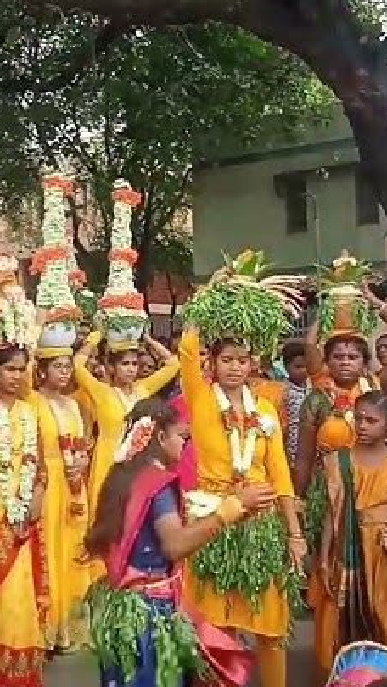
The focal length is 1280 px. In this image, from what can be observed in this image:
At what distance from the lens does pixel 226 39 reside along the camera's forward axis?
523 inches

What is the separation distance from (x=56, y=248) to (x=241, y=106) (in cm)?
772

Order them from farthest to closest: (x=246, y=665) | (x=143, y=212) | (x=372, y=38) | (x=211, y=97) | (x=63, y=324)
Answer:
(x=143, y=212), (x=211, y=97), (x=372, y=38), (x=63, y=324), (x=246, y=665)

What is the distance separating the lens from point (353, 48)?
8.60 meters

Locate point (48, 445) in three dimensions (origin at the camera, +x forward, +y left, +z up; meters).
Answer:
(6.34, 0.72, -0.50)

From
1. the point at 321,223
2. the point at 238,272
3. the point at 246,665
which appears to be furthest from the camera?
the point at 321,223

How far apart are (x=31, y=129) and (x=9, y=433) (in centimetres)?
809

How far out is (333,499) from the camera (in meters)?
5.58

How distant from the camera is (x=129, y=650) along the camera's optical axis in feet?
11.5

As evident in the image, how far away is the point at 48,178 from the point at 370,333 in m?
1.75

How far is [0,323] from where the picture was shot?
18.8 ft

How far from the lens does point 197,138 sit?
14.2m

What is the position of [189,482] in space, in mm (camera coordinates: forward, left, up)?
(5434, 19, -587)

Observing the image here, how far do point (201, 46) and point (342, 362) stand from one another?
8.17m

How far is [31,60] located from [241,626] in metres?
8.56

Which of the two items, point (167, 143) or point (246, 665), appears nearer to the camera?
point (246, 665)

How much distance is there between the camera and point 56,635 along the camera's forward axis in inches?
264

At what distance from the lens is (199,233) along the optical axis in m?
18.7

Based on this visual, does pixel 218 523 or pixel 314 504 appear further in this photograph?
pixel 314 504

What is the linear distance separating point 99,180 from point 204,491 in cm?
984

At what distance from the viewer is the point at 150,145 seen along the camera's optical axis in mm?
14111

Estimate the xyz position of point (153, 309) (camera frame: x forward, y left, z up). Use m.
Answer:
(21.17, 0.66, 0.56)
